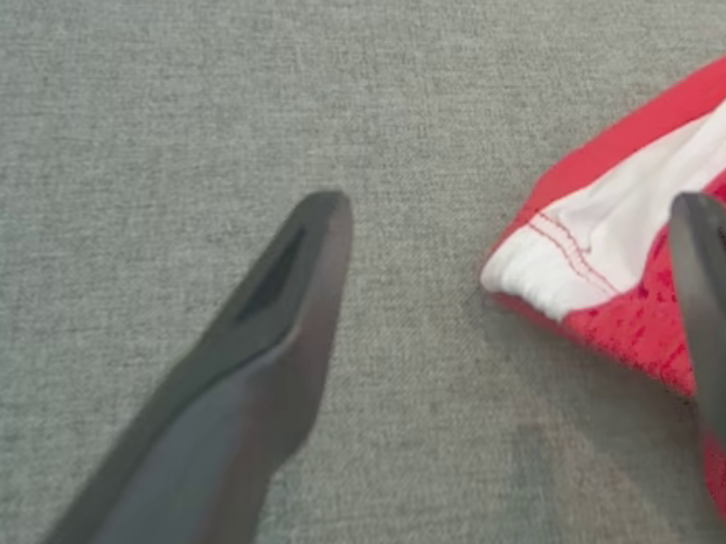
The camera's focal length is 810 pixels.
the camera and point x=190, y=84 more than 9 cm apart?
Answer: Yep.
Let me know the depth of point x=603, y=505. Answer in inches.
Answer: The depth is 5.8 in.
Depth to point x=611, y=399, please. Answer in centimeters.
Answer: I'd say 15.7 cm.
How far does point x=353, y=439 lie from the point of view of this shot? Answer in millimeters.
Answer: 151 mm, roughly.
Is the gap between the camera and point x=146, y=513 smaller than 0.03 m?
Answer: Nope.
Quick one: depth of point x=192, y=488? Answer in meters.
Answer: Roughly 0.074 m.
